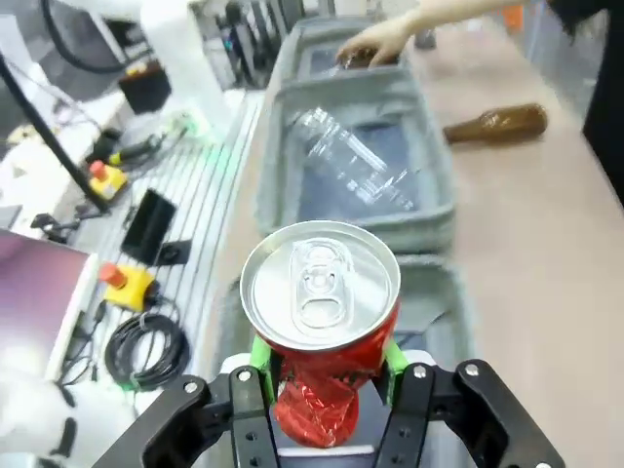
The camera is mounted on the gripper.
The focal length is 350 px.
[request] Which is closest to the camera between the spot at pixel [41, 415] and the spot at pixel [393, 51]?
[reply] the spot at pixel [41, 415]
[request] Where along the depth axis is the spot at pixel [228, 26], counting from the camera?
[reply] 1983 millimeters
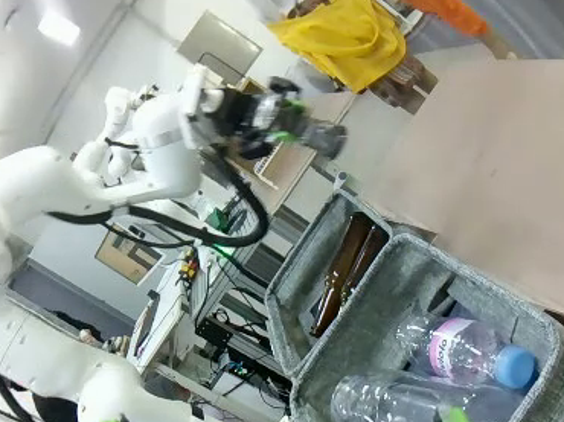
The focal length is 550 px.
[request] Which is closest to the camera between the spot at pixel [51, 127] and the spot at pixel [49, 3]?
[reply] the spot at pixel [49, 3]
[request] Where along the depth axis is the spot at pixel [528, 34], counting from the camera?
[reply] 2078 millimeters
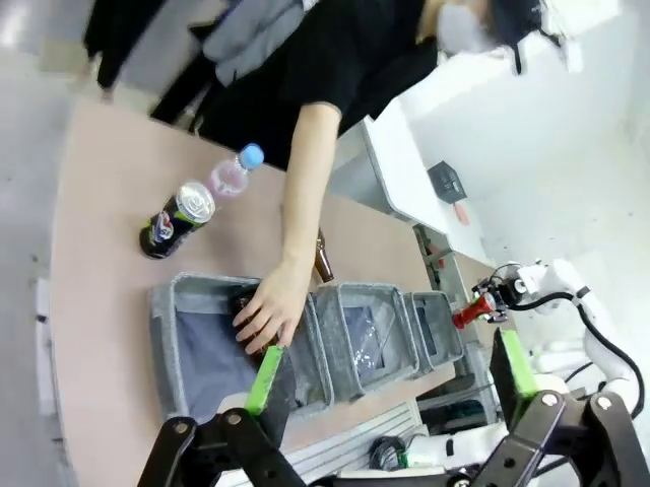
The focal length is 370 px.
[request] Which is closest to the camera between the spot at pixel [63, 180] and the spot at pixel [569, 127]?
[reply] the spot at pixel [63, 180]
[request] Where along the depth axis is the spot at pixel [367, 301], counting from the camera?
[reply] 890 millimeters
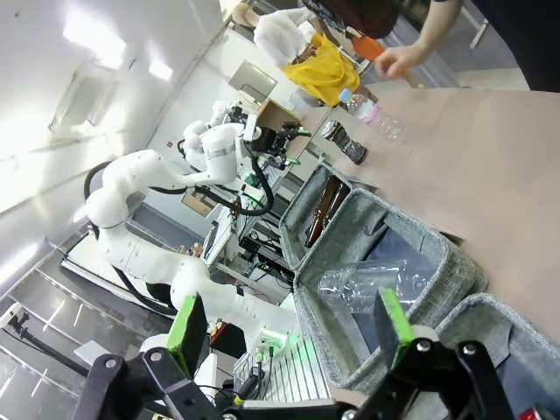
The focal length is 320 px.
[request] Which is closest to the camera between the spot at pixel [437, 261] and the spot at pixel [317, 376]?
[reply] the spot at pixel [437, 261]
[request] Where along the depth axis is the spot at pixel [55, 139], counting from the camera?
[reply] 2425 millimeters
